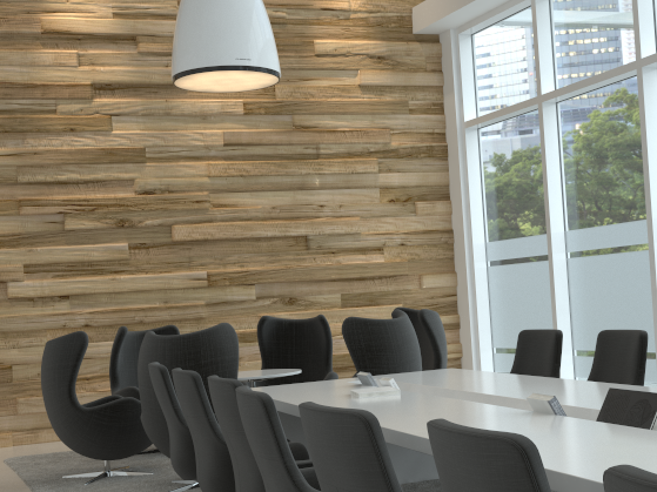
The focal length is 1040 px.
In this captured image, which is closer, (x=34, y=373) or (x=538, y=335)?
(x=538, y=335)

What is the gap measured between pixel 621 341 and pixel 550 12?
5574 mm

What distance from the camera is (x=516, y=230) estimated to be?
11.4 m

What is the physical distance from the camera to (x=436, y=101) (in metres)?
12.3

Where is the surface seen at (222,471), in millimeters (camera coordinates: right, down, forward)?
(-499, 1069, 4935)

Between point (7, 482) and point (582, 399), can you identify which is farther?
point (7, 482)

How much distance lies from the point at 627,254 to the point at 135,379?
4.67m

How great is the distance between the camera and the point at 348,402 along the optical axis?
524cm

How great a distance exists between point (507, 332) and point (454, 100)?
2.75m

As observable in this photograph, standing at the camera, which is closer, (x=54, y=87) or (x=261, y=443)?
(x=261, y=443)

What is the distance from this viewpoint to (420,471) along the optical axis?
6.85 meters

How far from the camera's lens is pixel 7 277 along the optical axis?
424 inches

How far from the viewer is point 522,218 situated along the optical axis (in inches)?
443

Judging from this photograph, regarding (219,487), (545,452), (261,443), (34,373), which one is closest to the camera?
(545,452)

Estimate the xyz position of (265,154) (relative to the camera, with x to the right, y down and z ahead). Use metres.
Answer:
(-0.69, -1.01, 11.64)

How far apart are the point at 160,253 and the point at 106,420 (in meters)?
3.73

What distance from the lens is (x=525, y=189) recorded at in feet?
36.7

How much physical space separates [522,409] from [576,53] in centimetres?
634

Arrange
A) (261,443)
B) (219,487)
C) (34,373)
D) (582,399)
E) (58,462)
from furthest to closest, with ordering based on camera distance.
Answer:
(34,373)
(58,462)
(219,487)
(582,399)
(261,443)

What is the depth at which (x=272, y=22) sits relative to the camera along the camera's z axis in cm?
1174

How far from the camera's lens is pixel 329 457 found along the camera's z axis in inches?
112

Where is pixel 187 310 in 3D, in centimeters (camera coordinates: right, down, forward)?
(-150, 69, 1125)

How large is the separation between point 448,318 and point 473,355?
52 cm
